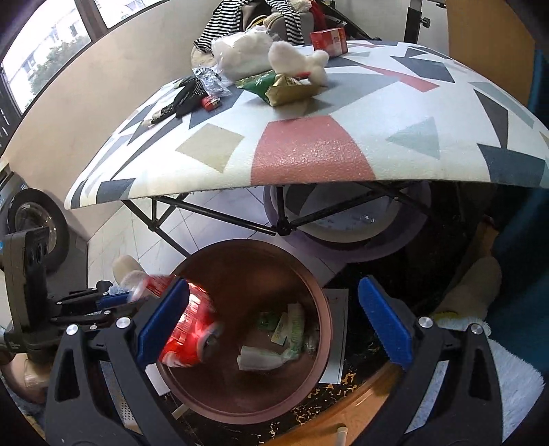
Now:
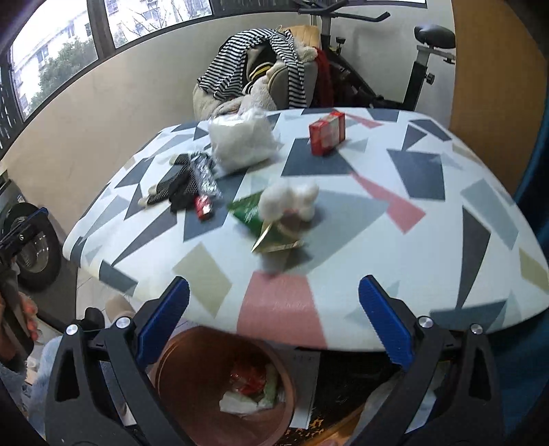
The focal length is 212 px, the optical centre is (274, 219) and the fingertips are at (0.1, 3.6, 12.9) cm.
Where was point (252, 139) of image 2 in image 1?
[256, 47]
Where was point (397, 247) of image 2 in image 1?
[419, 99]
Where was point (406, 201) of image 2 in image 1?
[417, 78]
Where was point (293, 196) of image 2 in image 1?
[303, 60]
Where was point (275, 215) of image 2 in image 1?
[286, 64]
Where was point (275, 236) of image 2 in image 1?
[289, 85]
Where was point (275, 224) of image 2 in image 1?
[287, 76]
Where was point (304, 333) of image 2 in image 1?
[338, 162]
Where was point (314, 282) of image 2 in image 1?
[339, 119]
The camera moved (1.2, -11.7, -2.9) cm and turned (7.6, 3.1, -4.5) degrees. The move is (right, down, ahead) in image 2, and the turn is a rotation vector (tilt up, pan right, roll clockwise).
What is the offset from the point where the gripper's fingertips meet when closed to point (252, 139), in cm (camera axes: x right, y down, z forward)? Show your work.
Same point in image 1: (256, 47)
Lens distortion: too large to triangulate
Estimated depth ~ 32.3 cm
Right of the camera ~ -3.6 cm
Down from the camera ~ -13.0 cm
Offset = (right, down, depth) - fingertips = (-3.6, -13.0, 32.3) - (0.1, 3.6, 12.9) = (-3.7, -16.6, 19.4) cm
If I closed now, would that point be between the fingertips? no
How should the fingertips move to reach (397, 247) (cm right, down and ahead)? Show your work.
Same point in image 1: (419, 99)
Lens distortion: too large to triangulate
Estimated depth ~ 19.8 cm
Right of the camera ~ 13.1 cm
Down from the camera ~ 3.0 cm
Offset = (right, down, depth) - fingertips = (13.1, 3.0, 19.8) - (0.1, 3.6, 12.9) = (13.0, -0.6, 6.9) cm
If I closed now, would that point be between the fingertips? no
